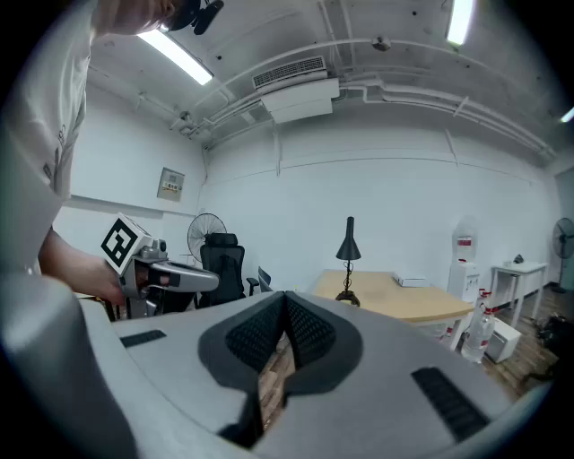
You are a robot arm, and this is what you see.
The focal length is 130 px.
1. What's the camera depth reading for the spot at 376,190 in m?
1.44 m.
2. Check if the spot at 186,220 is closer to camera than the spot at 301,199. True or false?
False.
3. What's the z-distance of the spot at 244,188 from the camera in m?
2.12 m.
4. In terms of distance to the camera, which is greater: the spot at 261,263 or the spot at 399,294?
The spot at 261,263.
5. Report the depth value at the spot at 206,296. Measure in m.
1.12 m.
